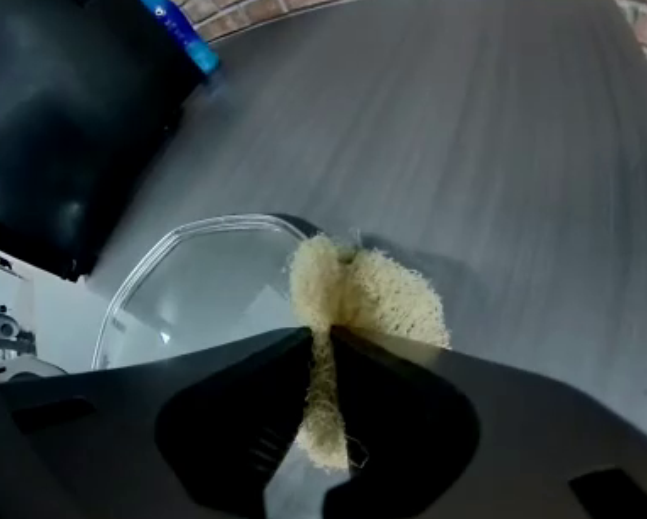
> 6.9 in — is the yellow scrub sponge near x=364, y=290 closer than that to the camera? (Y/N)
Y.
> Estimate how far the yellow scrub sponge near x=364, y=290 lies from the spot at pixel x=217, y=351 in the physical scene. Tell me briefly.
Close to 2.7 in.
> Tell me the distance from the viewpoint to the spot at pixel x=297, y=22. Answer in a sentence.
I'd say 12.1 in.
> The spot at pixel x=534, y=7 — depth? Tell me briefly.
Depth: 5.2 in.
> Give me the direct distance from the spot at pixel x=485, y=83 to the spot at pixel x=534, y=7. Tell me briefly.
approx 6.1 in
